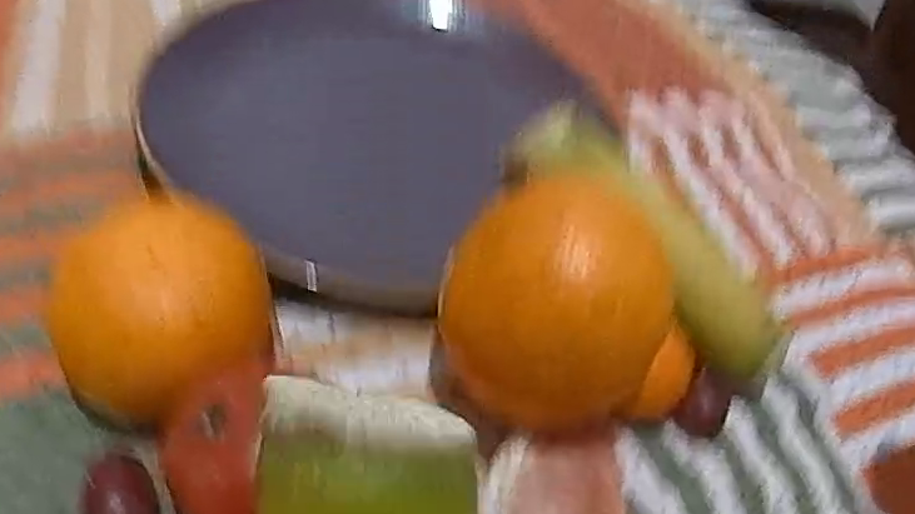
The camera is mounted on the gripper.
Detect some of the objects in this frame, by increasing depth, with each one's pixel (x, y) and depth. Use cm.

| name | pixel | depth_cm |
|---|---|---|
| dark red grape | [702, 413] | 22.7 |
| pale green vegetable | [729, 319] | 22.8 |

